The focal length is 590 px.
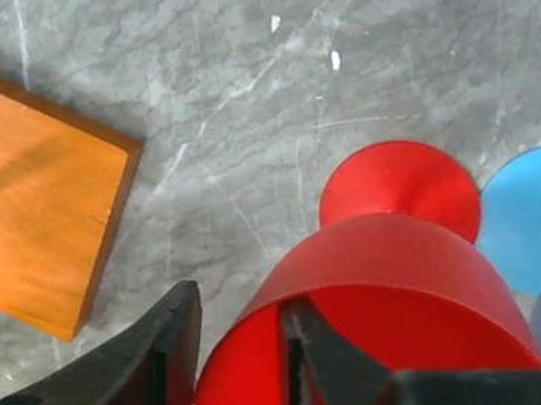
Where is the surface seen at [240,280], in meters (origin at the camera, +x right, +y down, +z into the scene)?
(-0.016, 0.042, 0.309)

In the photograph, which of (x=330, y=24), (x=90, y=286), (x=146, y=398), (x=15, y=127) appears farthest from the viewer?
(x=90, y=286)

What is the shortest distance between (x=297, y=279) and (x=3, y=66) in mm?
233

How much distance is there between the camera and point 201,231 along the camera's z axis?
0.304 m

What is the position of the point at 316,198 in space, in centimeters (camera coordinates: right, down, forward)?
(2.2, -0.2, 28.7)

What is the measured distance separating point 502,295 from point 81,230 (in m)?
0.216

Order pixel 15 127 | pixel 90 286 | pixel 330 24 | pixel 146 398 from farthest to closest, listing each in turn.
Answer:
pixel 90 286 → pixel 15 127 → pixel 330 24 → pixel 146 398

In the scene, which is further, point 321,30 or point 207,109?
point 207,109

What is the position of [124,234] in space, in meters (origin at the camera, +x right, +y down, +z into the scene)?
(-0.078, 0.017, 0.313)

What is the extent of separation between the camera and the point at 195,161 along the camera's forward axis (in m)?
0.293

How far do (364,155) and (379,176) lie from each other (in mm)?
12

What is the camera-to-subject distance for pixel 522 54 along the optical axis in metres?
0.251

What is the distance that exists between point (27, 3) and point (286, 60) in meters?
0.129

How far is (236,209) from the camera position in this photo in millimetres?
297

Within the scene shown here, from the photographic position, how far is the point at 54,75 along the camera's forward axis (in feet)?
0.958

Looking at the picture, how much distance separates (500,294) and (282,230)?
0.166 metres

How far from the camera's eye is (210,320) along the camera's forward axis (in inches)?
12.62

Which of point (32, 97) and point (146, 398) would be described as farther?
point (32, 97)

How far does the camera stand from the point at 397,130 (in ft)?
0.886

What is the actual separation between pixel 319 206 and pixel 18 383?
22.8 cm

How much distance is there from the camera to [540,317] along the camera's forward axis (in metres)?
0.170

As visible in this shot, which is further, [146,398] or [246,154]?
[246,154]

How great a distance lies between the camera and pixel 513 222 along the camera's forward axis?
27.0 cm
